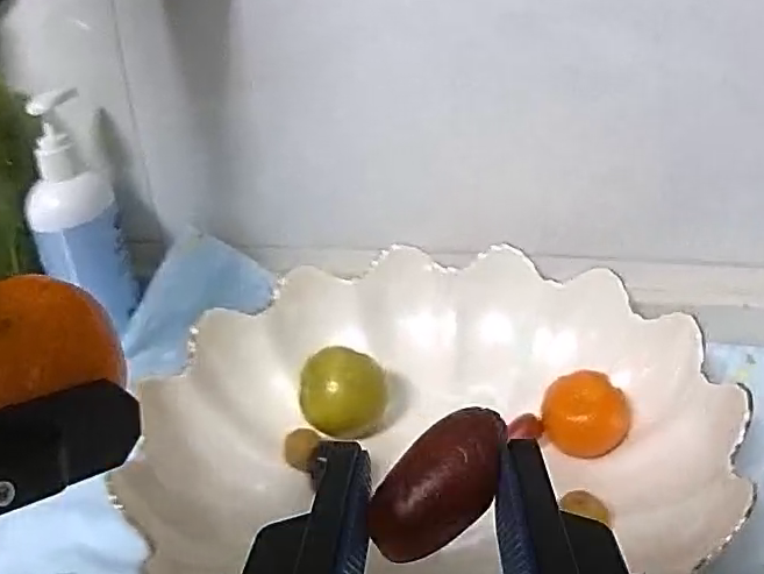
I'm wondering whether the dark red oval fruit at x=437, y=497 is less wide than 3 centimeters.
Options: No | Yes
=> Yes
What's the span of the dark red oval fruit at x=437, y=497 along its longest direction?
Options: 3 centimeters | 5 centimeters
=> 3 centimeters
